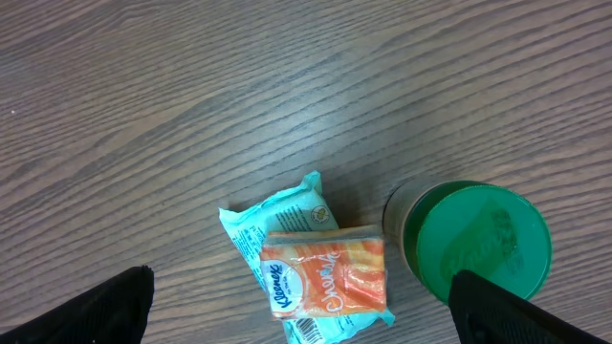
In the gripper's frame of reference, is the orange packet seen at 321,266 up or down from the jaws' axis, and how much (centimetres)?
down: 5.1
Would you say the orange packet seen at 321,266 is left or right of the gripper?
right
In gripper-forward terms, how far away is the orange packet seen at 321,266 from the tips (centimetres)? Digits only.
6.6
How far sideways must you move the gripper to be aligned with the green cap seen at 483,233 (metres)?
right: 0.087
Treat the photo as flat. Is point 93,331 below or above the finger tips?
Below
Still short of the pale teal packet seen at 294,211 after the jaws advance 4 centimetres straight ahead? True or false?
True
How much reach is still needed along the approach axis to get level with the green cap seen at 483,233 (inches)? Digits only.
2.1
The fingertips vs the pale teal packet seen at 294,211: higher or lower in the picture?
Lower
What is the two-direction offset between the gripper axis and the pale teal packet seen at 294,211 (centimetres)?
left: 0.7; down: 4.0
